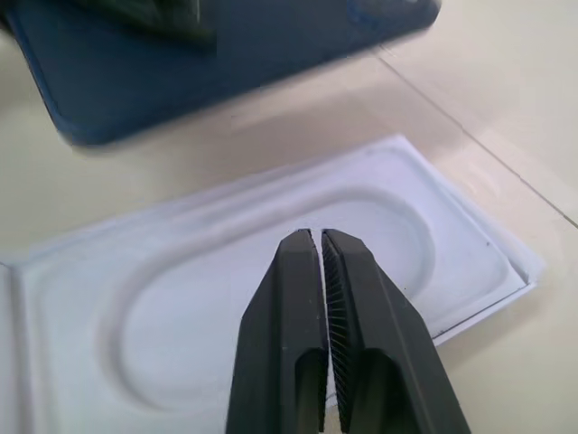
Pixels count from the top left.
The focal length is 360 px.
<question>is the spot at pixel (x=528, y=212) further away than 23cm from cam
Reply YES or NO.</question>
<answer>NO.</answer>
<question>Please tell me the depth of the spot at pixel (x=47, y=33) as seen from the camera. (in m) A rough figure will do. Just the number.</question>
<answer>0.12</answer>
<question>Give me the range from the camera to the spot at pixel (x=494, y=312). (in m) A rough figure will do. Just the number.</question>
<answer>0.14</answer>
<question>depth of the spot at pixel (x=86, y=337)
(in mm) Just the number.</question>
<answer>130</answer>
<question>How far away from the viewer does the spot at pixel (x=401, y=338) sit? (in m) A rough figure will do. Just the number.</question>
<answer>0.06</answer>
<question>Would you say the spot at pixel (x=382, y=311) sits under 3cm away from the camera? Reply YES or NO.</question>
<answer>NO.</answer>
